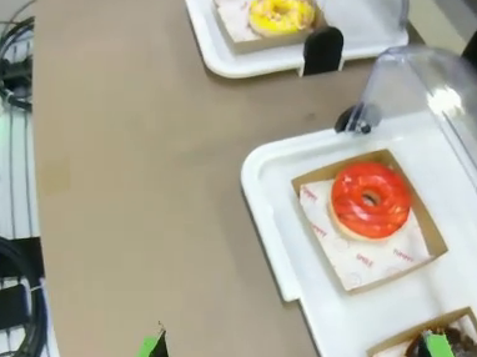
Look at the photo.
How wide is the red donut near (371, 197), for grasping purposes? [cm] 8.8 cm
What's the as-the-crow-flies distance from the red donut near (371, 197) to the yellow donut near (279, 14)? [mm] 305 mm
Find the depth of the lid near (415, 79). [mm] 378 mm
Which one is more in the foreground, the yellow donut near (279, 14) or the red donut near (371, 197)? the red donut
